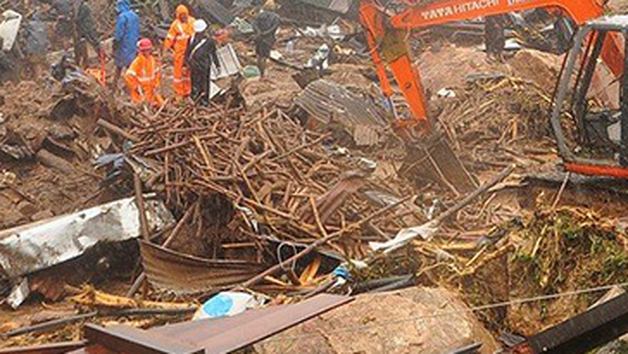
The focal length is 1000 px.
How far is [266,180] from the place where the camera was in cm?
928

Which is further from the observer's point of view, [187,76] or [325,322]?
[187,76]

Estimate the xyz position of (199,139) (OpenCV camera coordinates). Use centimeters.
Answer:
(-110, -37, 968)

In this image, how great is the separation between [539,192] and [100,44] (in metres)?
11.1

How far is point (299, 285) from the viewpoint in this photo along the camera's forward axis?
26.2 feet

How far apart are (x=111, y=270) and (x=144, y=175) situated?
0.96 metres

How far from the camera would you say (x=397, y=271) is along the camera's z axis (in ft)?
25.1

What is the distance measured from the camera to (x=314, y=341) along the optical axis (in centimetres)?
548

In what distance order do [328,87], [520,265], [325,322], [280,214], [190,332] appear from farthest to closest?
1. [328,87]
2. [280,214]
3. [520,265]
4. [325,322]
5. [190,332]

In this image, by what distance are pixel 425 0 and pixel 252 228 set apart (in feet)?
12.3

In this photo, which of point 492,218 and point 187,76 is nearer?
point 492,218

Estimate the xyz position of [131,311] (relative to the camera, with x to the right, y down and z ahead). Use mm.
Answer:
(-1358, 1003, 7607)

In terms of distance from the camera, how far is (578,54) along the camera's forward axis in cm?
862

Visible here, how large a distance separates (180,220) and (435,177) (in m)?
3.17

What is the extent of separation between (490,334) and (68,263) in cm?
411

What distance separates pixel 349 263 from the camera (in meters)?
7.73

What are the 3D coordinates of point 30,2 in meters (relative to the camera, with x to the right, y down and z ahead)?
(-6.53, -4.01, 23.16)

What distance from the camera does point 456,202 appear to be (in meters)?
9.80

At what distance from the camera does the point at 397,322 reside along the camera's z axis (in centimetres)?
571

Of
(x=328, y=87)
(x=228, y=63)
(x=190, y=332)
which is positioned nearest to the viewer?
(x=190, y=332)

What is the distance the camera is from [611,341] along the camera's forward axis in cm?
251

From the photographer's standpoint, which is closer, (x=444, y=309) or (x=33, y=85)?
(x=444, y=309)

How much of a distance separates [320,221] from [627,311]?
622 centimetres
